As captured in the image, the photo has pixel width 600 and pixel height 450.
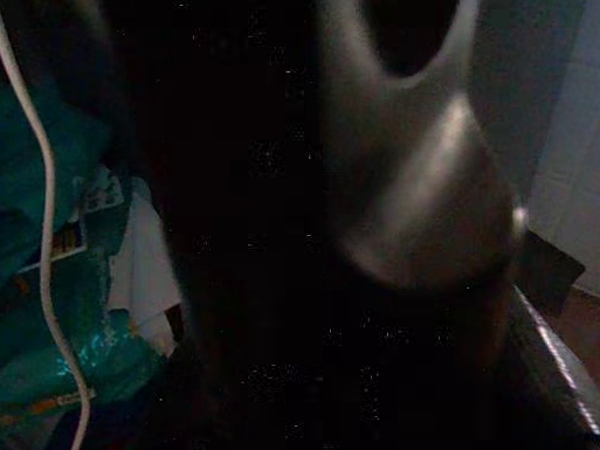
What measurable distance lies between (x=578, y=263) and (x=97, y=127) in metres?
0.97

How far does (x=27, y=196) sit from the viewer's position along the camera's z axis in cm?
46.5

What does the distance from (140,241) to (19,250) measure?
0.349 feet

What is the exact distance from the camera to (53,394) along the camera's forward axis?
1.274ft

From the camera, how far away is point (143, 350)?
41.1cm

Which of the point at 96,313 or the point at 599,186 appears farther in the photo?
the point at 599,186

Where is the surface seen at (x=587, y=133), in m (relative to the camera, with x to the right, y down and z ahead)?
(0.538, -0.171, 0.865)

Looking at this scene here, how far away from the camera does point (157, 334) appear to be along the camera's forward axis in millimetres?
425

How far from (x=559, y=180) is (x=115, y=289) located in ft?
2.86

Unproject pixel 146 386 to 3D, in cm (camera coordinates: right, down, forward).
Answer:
(-13.2, 14.0, 41.6)

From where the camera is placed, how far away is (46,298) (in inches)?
13.58

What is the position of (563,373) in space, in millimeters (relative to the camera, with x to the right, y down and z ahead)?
(34, 19, 60)

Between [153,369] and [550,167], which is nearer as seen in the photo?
[153,369]

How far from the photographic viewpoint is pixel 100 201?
1.788ft

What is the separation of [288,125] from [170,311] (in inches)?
16.69

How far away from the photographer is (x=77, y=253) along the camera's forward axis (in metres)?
0.47

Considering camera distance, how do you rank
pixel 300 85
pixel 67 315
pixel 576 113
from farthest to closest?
pixel 576 113 → pixel 67 315 → pixel 300 85

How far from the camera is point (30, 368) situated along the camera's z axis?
38.4 centimetres

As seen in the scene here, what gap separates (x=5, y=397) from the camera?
37.3 centimetres

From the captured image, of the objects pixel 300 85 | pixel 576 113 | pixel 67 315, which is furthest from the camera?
pixel 576 113

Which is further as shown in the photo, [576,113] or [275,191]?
[576,113]

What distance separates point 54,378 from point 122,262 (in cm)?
12.1

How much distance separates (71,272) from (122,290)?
2.05 inches
